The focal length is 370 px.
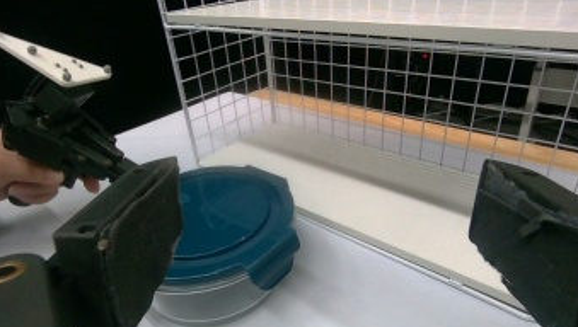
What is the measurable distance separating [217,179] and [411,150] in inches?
10.62

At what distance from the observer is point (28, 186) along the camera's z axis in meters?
0.34

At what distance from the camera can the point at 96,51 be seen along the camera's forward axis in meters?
1.11

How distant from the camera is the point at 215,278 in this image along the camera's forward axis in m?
0.24

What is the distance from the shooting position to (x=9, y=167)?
12.64 inches

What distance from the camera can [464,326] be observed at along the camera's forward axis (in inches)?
10.47

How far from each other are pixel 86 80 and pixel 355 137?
13.55 inches

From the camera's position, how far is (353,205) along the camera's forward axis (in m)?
0.38

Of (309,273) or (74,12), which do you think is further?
(74,12)

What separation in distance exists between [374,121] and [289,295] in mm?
344

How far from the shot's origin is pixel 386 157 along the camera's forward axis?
45.8 cm

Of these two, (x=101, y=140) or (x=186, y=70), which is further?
(x=186, y=70)

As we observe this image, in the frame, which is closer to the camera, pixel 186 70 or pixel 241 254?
pixel 241 254

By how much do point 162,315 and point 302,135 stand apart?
0.32m

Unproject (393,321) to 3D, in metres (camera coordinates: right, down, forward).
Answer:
(0.077, 0.117, 0.275)

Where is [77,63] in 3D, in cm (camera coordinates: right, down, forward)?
(-19.2, -9.1, 33.5)

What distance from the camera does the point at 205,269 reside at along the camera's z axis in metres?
0.24

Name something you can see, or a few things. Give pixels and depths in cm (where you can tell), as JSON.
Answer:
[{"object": "white wire rack", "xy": [404, 16]}, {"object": "dark teal clip-on lid", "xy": [222, 220], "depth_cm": 28.4}]
